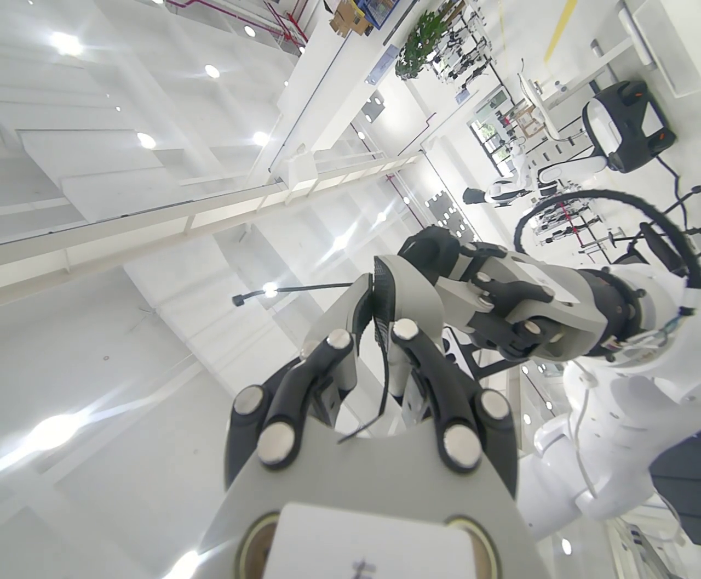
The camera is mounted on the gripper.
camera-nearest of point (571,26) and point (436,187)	point (571,26)
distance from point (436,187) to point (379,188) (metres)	2.13
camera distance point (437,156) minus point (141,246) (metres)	4.31
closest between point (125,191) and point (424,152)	point (125,191)
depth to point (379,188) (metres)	9.43
